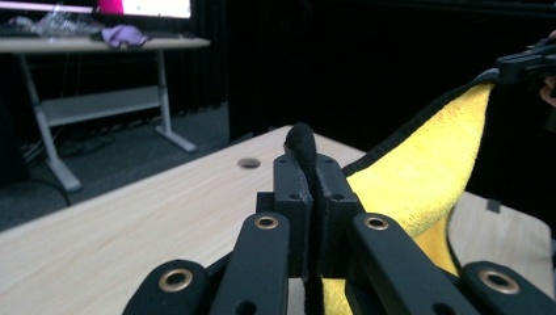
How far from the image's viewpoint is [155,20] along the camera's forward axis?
221.2 centimetres

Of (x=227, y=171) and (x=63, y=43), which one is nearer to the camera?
(x=227, y=171)

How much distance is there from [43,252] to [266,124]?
1075 millimetres

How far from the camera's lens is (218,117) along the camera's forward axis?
2706mm

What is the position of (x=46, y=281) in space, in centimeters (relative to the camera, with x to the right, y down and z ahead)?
(-27.1, 14.5, 33.0)

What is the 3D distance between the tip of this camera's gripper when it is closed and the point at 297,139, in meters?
0.015

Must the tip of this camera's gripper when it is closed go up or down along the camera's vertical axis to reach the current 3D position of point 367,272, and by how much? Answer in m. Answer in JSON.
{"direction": "down", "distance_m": 0.018}

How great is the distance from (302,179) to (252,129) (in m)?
1.482

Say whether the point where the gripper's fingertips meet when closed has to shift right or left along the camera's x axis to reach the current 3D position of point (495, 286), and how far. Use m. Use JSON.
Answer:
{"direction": "right", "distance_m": 0.031}

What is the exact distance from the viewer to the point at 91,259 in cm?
36.2

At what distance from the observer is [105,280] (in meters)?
0.337

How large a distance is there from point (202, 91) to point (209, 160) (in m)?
2.407

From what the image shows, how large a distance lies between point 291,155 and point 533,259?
1.672 ft

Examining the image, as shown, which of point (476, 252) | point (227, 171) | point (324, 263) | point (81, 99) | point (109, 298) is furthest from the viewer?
point (81, 99)

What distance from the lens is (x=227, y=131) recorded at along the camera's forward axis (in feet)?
7.914

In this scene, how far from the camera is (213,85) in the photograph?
2.914 metres

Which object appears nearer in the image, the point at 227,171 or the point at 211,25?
the point at 227,171

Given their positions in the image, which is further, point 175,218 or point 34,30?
point 34,30

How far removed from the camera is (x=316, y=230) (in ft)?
0.281

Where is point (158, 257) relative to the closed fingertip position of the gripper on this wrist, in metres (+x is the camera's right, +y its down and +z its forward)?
(-0.168, 0.124, 0.259)

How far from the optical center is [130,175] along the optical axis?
1.731 m

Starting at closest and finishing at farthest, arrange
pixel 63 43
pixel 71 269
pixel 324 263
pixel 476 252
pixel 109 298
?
1. pixel 324 263
2. pixel 109 298
3. pixel 71 269
4. pixel 476 252
5. pixel 63 43

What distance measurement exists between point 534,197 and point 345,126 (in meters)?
0.597

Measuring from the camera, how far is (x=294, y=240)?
8.2cm

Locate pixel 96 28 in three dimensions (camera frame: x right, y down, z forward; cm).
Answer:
(-109.7, -78.2, 170.4)

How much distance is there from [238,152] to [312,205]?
0.568m

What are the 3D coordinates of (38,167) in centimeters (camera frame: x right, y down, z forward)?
(-148.5, 5.9, 174.9)
